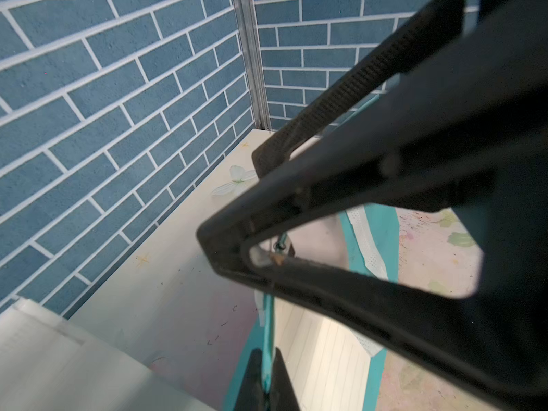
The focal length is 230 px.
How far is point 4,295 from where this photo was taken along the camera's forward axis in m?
0.293

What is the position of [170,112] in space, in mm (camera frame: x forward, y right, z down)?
(470, -211, -174)

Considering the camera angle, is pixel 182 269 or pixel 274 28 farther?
pixel 274 28

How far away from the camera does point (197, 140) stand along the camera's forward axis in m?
0.548

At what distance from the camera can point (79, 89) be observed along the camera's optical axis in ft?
1.078

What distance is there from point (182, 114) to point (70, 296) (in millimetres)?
378

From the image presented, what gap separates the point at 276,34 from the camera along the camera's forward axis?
0.565m

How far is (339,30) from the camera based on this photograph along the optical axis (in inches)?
19.85

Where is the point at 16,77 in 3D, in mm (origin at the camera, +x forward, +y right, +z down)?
(271, -307, -142)

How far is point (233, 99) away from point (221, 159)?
0.499 ft

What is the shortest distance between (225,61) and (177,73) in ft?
0.504

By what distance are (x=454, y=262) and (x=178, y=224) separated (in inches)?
18.87

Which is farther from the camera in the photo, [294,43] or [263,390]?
[294,43]

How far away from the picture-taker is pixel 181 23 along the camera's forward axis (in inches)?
17.64

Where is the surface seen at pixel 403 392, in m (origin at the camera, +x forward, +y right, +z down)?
(0.248, 0.144, 0.195)

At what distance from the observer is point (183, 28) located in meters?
0.454

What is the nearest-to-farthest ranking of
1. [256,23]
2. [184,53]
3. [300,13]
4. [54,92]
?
1. [54,92]
2. [184,53]
3. [300,13]
4. [256,23]

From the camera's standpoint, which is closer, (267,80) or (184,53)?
(184,53)

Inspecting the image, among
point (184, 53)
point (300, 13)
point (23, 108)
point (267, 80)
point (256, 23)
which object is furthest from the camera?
point (267, 80)

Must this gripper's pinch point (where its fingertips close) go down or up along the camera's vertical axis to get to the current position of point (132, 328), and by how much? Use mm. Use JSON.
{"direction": "down", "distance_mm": 119}

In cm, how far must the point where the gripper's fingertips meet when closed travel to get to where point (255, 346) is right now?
11.2

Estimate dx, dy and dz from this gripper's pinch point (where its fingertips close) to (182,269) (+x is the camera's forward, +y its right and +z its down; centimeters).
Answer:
(30.0, -15.9, 5.0)

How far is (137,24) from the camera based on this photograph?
15.00 inches

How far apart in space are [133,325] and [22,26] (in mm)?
381

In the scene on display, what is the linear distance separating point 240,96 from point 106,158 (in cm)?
39.0

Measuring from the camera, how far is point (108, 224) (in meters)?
0.404

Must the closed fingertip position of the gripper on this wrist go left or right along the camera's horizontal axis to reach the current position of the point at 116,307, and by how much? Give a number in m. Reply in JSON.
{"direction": "left", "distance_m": 0.256}
